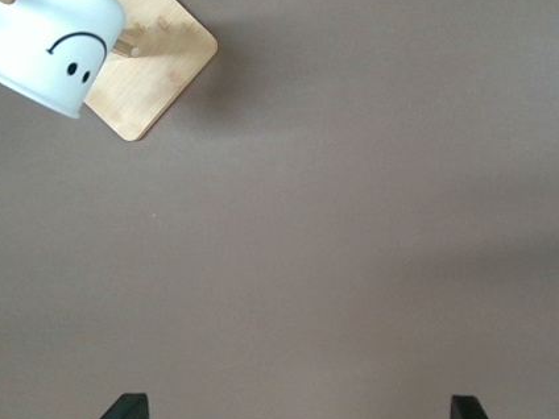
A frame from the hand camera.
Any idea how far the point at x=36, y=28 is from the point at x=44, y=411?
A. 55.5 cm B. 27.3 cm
A. 55.5 cm
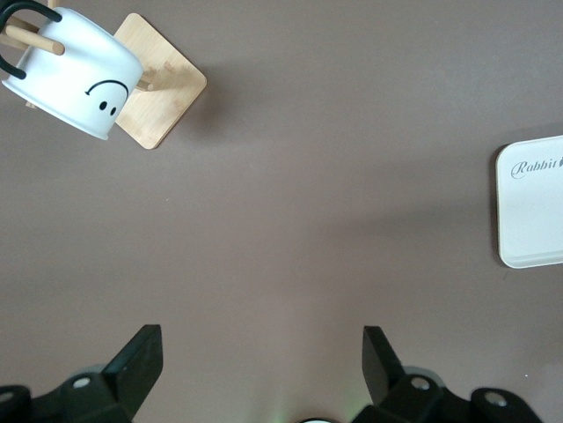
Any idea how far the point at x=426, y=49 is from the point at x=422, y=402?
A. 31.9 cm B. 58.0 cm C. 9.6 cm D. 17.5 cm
B. 58.0 cm
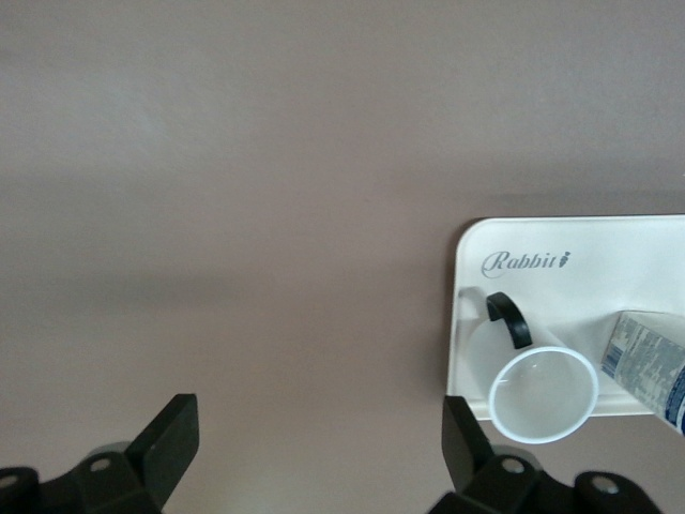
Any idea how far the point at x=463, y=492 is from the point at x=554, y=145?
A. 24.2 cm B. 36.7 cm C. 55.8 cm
B. 36.7 cm
